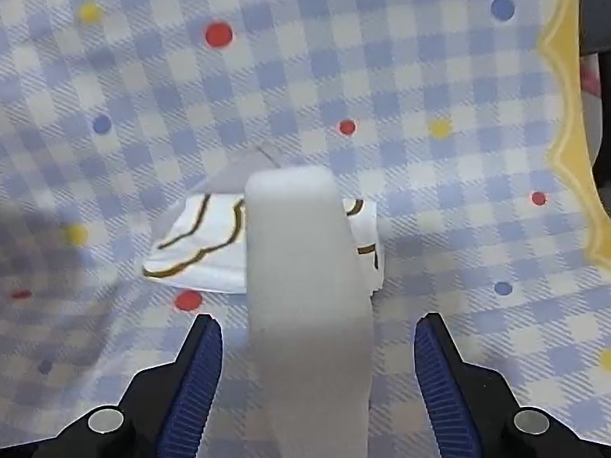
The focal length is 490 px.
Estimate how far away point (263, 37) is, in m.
0.248
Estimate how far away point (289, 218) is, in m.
0.137
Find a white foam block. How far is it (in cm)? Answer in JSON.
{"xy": [311, 329], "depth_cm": 10.9}
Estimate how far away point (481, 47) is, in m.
0.254
